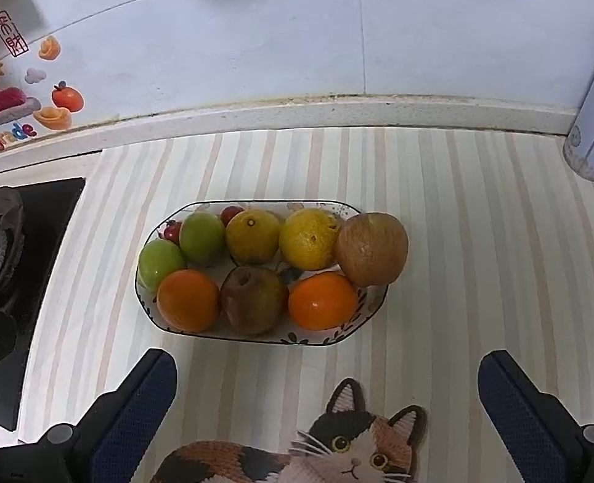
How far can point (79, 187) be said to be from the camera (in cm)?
53.8

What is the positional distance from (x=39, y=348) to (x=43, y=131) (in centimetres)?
38.1

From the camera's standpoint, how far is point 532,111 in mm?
420

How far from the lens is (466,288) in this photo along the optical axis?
0.365 meters

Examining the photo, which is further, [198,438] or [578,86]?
[578,86]

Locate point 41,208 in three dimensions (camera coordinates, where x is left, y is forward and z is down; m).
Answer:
(0.432, 0.536, -0.057)

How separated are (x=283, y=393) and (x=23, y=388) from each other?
0.368 meters

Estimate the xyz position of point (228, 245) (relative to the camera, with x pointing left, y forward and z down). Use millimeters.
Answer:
(70, 387, 4)

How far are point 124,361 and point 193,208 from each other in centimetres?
19.7

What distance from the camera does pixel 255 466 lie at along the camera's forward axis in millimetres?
316

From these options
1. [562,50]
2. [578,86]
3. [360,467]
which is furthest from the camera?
[578,86]

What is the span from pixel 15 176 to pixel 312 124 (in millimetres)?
605

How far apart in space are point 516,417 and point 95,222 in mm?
550

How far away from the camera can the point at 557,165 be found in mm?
415

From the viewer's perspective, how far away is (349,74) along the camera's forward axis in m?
0.437

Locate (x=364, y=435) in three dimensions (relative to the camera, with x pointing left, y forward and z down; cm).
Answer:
(-6.0, 31.5, 17.9)

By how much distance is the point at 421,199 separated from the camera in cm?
42.5

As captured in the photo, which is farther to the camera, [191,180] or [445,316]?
[191,180]

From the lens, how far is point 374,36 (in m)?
0.381

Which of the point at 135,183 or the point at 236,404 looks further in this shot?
the point at 135,183

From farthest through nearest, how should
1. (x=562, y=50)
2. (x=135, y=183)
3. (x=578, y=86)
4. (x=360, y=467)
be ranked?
1. (x=135, y=183)
2. (x=578, y=86)
3. (x=562, y=50)
4. (x=360, y=467)

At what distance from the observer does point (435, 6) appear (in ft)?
1.086

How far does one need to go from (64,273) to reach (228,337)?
29.1 centimetres
